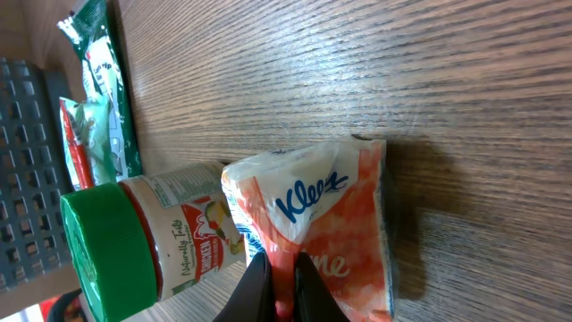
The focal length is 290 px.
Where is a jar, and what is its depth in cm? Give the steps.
Position in the image: (154, 236)
Edge pixels: (137, 176), (170, 295)
Apparent span = sqrt((170 - 137)^2 + (295 - 176)^2) = 123 px
Physical span: about 6.0 cm
Depth = focal length * physical span / apparent span = 290 * 6.0 / 123 = 14.1 cm
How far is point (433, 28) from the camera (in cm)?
8.8
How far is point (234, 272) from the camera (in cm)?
20.5
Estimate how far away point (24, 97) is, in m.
0.448
